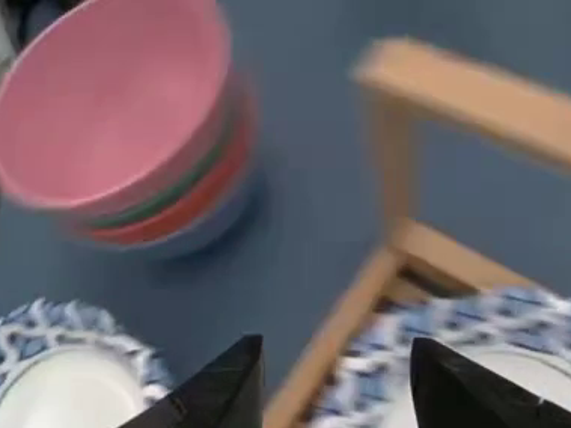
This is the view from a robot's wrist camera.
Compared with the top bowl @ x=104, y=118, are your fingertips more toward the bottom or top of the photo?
bottom

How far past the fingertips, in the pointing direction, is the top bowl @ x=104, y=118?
258 mm

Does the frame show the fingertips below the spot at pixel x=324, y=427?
no

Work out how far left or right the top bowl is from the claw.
left 139 mm

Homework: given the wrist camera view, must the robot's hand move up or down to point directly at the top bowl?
up

